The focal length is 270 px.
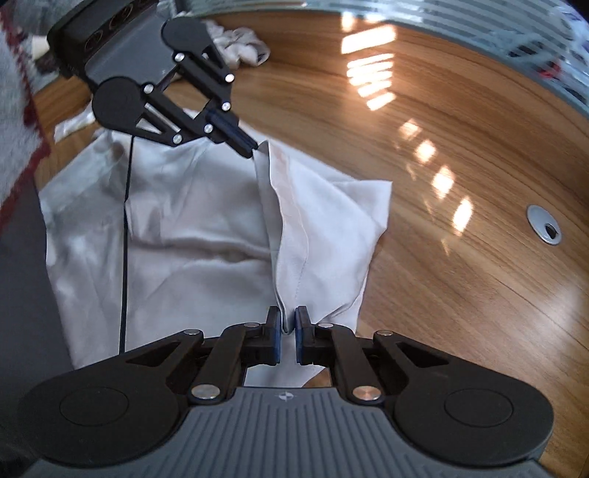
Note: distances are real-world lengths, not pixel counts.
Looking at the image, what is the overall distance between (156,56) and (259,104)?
0.229 m

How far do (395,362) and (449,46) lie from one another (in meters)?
0.462

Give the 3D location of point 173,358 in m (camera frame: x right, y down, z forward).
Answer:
(-0.030, 0.030, 0.067)

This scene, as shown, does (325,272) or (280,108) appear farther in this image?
(280,108)

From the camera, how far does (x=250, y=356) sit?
0.089m

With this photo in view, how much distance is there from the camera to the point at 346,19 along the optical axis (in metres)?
0.362

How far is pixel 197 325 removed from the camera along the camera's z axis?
189 mm

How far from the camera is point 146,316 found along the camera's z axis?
0.195 metres

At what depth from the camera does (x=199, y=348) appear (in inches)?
3.11

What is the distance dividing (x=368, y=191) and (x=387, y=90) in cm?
30.3

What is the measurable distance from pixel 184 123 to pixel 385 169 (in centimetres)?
20.6

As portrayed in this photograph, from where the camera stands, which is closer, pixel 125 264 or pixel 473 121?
pixel 125 264

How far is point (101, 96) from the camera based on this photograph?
0.159 meters

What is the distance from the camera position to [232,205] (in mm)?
251

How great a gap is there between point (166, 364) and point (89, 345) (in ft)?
0.600

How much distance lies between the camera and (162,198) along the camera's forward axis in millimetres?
270

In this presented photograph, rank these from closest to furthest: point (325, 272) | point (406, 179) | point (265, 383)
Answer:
point (265, 383) → point (325, 272) → point (406, 179)

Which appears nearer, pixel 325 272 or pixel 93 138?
pixel 325 272

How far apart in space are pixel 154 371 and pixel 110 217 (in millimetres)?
268

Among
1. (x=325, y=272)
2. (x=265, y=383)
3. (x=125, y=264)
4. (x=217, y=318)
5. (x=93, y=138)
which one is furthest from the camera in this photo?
(x=93, y=138)

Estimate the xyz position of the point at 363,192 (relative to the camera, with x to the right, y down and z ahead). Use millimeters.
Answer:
(69, -46, 225)

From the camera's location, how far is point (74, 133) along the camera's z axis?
0.441 metres

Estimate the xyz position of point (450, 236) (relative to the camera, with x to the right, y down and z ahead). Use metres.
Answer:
(0.153, -0.010, 0.218)
